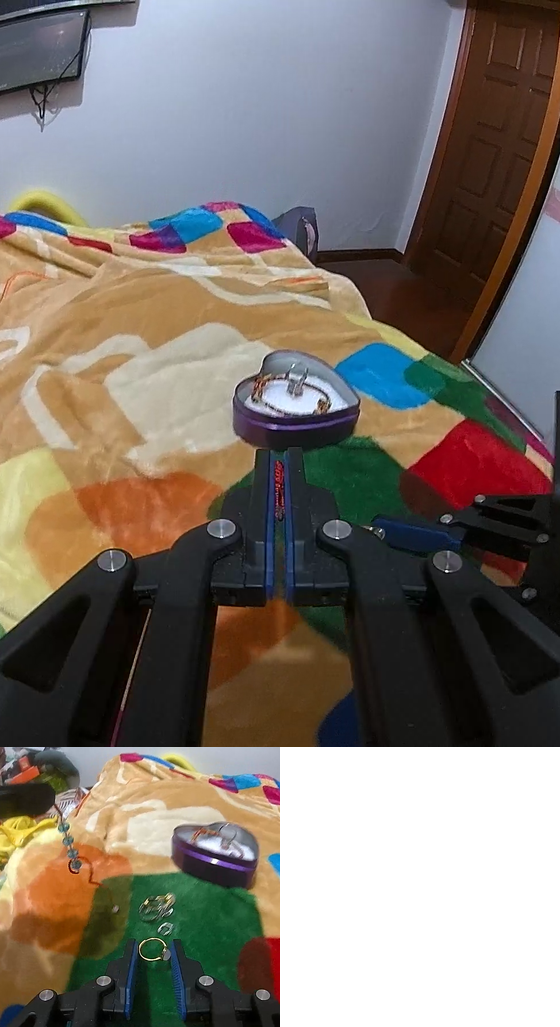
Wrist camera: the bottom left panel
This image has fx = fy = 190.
Q: Range to the spot at column 180, row 785?
A: approximately 34.0 centimetres
Q: Need to know the nearer one: the spot at column 228, row 950 or the spot at column 171, row 827.
A: the spot at column 228, row 950
Q: Find the distance between the spot at column 171, row 827 and the spot at column 228, row 950.
A: approximately 20.8 centimetres
Q: How much extra depth does the spot at column 250, row 840 have over the spot at column 36, row 805?
A: approximately 11.1 centimetres
Q: Quick one: the spot at column 266, row 785 or the spot at column 136, row 856, which is farther out from the camera?
A: the spot at column 266, row 785
